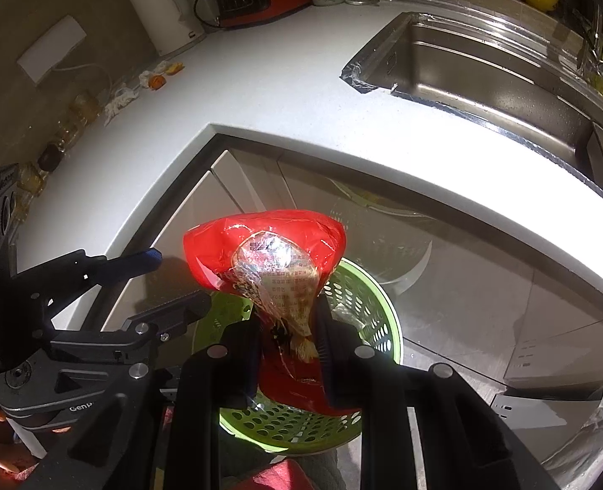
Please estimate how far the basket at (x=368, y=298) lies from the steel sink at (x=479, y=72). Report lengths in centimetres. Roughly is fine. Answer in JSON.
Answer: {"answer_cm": 53}
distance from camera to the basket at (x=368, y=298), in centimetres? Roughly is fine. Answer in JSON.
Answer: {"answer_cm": 31}
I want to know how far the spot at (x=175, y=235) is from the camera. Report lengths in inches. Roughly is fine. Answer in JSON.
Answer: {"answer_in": 12}
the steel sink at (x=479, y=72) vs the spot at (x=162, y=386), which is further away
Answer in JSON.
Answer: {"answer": "steel sink at (x=479, y=72)"}
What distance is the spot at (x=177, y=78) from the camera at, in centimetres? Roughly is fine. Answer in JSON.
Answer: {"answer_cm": 38}
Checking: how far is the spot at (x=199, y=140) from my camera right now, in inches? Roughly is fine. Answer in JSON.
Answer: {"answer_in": 10}
